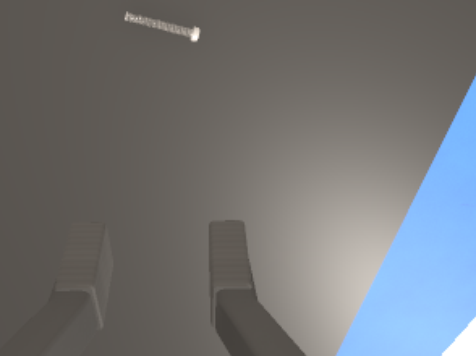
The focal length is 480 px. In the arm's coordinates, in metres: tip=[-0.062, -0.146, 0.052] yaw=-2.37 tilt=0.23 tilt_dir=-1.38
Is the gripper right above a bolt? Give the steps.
Bolt: at (164, 26)
Going straight down, the gripper lands at: (152, 161)
Gap right in the image ≈ 0.006 m
Gap up in the image ≈ 0.052 m
Image right, in the arm's axes = (cos(yaw), sin(yaw)) = (cos(-2.37), sin(-2.37)) = (-0.717, -0.697)
Image up, in the arm's axes = (-sin(yaw), cos(yaw)) = (0.697, -0.717)
Move = gap right × image right + gap up × image up = 0.006 × (-0.717, -0.697) + 0.052 × (0.697, -0.717) = (0.032, -0.041) m
Target = tip + move = (-0.062, -0.146) + (0.032, -0.041) = (-0.030, -0.187) m
Length of the move = √(0.032² + (-0.041)²) = 0.052 m
Lined up (within 0.02 m)? 0.052 ≥ 0.02, so no
